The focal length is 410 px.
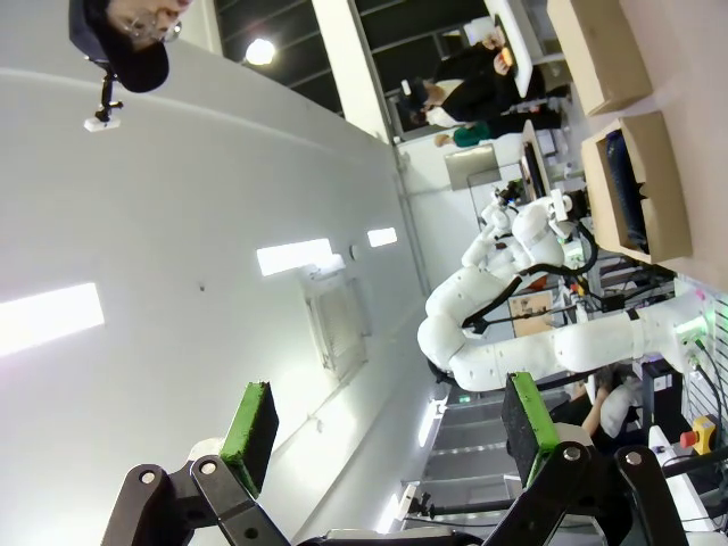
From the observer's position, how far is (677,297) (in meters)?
0.787

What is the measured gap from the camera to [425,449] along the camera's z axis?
4.114m

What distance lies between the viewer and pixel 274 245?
267.3 cm

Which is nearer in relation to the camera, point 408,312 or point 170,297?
point 170,297

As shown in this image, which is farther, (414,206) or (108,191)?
(414,206)

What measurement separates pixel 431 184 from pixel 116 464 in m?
4.849

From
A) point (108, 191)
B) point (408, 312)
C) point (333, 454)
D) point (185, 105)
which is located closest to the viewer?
point (108, 191)

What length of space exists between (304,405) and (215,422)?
75.7 cm

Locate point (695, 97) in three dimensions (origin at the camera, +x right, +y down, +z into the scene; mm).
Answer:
(442, -247, 380)

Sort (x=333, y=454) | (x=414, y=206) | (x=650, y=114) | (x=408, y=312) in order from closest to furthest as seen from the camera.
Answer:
(x=650, y=114)
(x=333, y=454)
(x=408, y=312)
(x=414, y=206)

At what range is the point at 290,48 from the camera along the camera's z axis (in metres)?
5.371

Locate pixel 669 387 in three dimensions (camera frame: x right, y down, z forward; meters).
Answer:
(1.632, 0.554, 1.734)

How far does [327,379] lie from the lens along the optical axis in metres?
2.847

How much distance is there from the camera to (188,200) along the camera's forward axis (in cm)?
205.7

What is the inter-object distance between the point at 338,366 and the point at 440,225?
9.873 ft

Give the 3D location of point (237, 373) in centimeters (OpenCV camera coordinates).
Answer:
(-66.2, 47.9, 210.0)

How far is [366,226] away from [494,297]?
314.3 cm

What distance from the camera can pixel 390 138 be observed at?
17.428 ft

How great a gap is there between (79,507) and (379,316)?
3052mm

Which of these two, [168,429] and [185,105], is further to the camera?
[185,105]

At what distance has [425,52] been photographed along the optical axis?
507.7 centimetres

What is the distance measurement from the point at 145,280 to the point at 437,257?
426.0 cm

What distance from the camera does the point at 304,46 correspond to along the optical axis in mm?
5332
